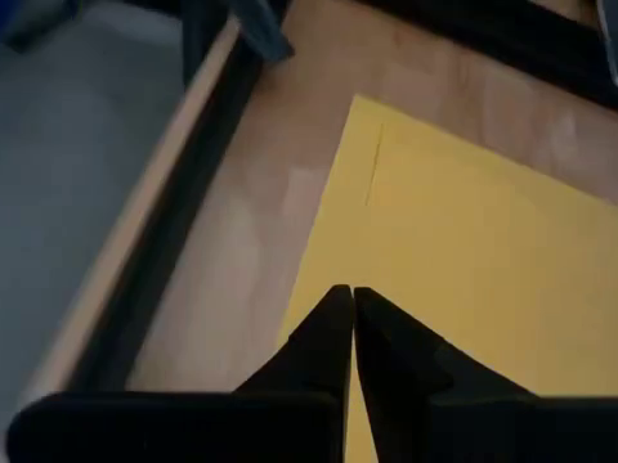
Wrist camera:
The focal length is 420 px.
> Estimate depth: point x=551, y=309.
1. 0.26 m
2. 0.16 m
1
> Report the depth value at point x=438, y=372.
1. 0.06 m
2. 0.27 m
3. 0.10 m
4. 0.16 m
1
> Depth of point x=408, y=39 from the viewer?
1. 0.17 m
2. 0.34 m
2
> how far away is point x=301, y=245 from the camera in this shot
1. 0.41 m
2. 0.23 m
3. 0.72 m
2
> Camera-to-point x=416, y=143 range?
1. 0.29 m
2. 0.13 m
3. 0.20 m
1
> How much distance lies between point x=408, y=39 and point x=473, y=270, point to point?
1. 0.50 m
2. 0.13 m
3. 0.20 m
4. 0.32 m
3
> For this image, determine the depth of point x=442, y=318.
1. 0.23 m
2. 0.11 m
3. 0.48 m
4. 0.98 m
1
